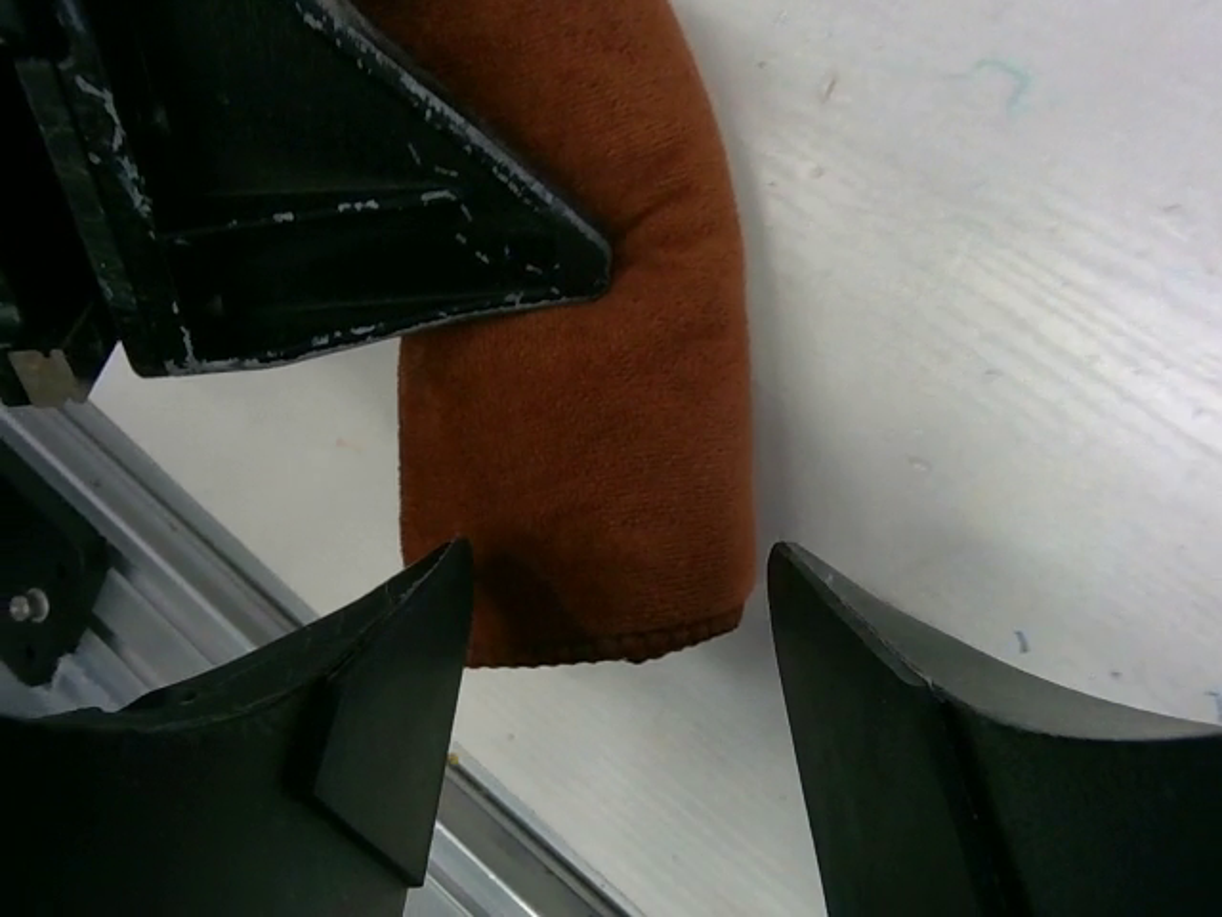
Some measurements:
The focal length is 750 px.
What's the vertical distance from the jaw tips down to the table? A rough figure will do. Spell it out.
five centimetres
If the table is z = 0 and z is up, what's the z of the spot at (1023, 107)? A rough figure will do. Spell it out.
zero centimetres
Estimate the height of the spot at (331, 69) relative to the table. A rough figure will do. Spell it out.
nine centimetres
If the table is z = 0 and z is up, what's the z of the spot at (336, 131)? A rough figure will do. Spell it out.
nine centimetres
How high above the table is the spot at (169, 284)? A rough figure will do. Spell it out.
ten centimetres
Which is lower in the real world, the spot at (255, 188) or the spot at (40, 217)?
the spot at (255, 188)
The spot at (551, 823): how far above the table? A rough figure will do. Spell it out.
zero centimetres
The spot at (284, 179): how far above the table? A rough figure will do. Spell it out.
nine centimetres
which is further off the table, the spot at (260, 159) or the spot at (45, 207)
the spot at (45, 207)
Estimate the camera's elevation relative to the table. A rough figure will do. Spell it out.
nineteen centimetres
